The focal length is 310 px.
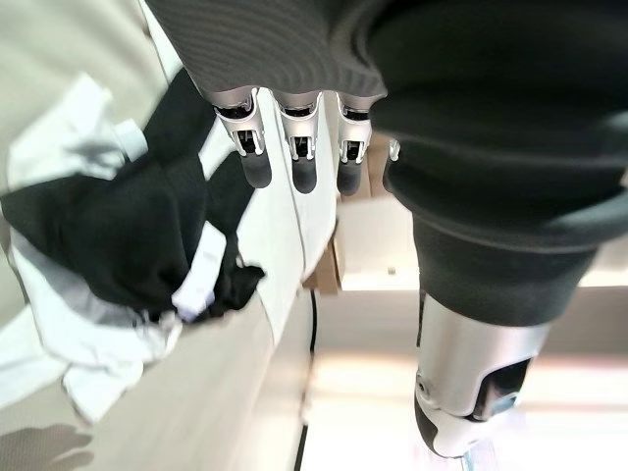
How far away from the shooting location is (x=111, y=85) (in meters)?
0.347

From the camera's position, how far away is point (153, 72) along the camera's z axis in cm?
40.6

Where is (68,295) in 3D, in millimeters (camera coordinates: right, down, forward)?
(-246, 41, 295)

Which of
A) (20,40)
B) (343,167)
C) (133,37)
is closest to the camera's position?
(343,167)

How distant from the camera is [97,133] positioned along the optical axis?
331 mm

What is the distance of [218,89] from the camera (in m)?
0.083

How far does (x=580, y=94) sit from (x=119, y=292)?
1.140 feet

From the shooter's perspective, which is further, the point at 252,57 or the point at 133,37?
the point at 133,37

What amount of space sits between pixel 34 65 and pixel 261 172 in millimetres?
282

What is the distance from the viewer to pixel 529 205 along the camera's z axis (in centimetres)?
4.9

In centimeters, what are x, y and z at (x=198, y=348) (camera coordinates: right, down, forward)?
(-19.8, 15.4, 49.1)

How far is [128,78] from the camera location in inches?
14.52

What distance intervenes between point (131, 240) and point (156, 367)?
0.206 metres

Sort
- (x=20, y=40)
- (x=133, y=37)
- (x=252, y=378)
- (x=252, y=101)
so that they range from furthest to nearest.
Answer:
(x=252, y=378)
(x=133, y=37)
(x=20, y=40)
(x=252, y=101)

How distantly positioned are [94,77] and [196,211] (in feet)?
0.593

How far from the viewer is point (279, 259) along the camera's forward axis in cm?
83.3

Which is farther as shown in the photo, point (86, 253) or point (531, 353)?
point (86, 253)

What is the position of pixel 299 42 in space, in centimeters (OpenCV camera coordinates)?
(-0.4, -4.2, 6.1)

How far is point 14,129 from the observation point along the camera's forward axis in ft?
0.848

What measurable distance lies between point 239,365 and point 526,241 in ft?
2.132

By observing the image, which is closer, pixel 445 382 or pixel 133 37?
pixel 445 382

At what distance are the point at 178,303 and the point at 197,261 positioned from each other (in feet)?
0.163

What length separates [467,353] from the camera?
67mm
